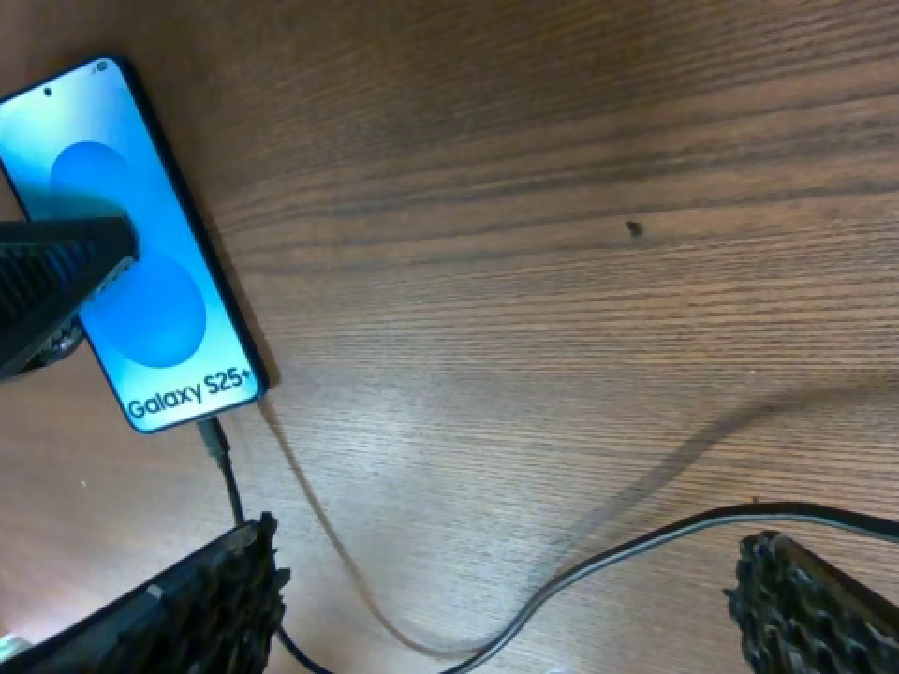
From where this photo was taken, how far away is the phone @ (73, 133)? Round it.

Roughly 26 cm.

The phone sits on which side of the fingers, left or right?

Left, that's it.

Up or down, and how much, to bring the fingers in line with the phone in the wrist camera picture? Round it.

4 cm up in the wrist view.

